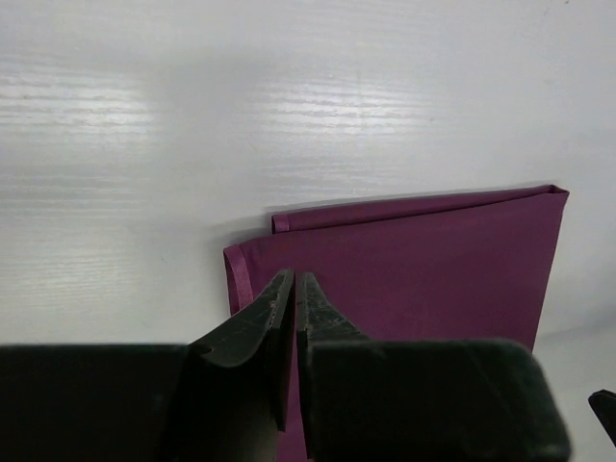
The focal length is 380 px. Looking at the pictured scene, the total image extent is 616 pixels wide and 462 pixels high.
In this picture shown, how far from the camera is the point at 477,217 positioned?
0.267m

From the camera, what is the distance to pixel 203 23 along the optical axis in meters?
0.186

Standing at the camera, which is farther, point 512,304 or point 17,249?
point 512,304

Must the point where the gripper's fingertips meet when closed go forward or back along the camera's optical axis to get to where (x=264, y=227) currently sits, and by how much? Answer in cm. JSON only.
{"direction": "forward", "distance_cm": 7.9}

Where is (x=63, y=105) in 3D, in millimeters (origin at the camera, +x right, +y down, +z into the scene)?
(-118, -63, 178)

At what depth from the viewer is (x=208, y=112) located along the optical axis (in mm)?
198

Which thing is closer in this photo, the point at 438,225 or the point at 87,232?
the point at 87,232

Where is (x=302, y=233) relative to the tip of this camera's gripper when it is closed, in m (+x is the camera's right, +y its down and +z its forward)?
(0.001, -0.018, 0.079)

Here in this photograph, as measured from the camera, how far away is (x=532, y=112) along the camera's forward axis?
261 millimetres

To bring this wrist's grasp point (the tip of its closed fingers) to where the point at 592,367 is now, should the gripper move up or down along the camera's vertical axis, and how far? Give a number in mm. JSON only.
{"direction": "down", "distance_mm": 117}

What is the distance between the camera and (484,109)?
0.817 ft

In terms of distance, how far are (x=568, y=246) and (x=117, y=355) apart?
365mm

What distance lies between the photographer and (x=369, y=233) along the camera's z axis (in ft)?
0.792

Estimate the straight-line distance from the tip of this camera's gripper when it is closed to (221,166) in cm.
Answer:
9.2

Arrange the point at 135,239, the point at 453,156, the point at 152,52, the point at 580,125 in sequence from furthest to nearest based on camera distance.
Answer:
the point at 580,125
the point at 453,156
the point at 135,239
the point at 152,52

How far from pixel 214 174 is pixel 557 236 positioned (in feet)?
0.882

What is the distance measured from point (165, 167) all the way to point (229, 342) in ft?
0.487

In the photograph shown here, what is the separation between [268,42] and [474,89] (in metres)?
0.137

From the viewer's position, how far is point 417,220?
0.249 meters

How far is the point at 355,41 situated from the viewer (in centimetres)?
21.1

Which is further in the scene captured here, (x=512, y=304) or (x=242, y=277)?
(x=512, y=304)

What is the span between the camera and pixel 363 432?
0.095 ft

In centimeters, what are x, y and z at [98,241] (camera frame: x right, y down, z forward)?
(-11.4, 0.3, 20.2)

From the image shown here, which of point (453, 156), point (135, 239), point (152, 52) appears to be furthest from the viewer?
point (453, 156)

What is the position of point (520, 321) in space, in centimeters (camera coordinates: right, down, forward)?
(17.7, 7.2, 31.6)

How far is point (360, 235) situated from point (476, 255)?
100 millimetres

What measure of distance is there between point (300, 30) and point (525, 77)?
0.520 feet
